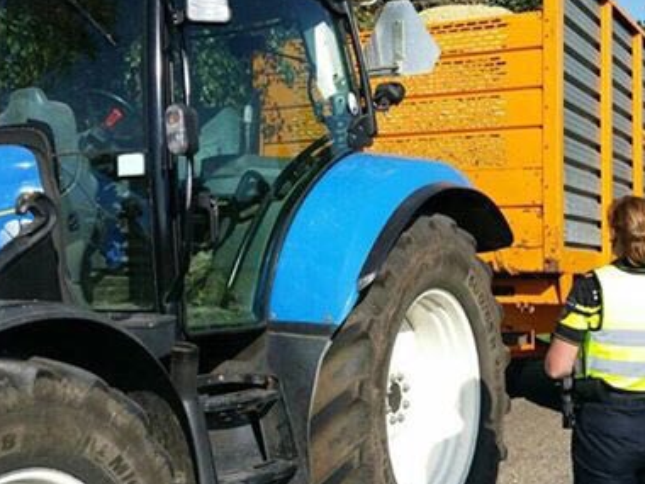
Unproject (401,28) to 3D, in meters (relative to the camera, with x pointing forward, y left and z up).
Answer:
(5.02, -0.36, 0.97)

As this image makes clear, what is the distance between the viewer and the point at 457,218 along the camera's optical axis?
16.9 ft

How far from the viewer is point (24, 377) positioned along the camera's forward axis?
109 inches

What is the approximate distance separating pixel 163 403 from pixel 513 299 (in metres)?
3.83

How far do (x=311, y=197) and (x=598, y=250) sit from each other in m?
3.57

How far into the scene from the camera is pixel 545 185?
20.9ft

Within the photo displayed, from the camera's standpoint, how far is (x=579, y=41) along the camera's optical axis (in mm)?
6803

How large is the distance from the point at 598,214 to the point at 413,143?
52.7 inches

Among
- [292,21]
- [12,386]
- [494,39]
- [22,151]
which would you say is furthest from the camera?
[494,39]

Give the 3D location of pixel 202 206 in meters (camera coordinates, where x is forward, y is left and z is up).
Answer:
(3.71, 0.39, 0.12)

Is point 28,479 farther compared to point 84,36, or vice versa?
point 84,36

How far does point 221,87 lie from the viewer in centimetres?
397

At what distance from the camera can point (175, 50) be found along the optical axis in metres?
3.62

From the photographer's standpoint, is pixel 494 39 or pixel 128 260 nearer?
pixel 128 260

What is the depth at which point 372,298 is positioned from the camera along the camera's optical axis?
4078mm

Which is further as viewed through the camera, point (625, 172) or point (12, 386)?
point (625, 172)

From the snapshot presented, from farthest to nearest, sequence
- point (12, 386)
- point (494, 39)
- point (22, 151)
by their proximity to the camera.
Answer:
point (494, 39) → point (22, 151) → point (12, 386)

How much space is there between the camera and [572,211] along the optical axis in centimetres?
668

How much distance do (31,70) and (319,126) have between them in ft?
3.88

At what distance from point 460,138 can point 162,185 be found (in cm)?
350

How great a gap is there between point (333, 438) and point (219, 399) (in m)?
0.45

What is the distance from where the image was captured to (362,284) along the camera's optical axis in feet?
13.1

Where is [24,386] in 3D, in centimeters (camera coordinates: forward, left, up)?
(276, 72, -35)
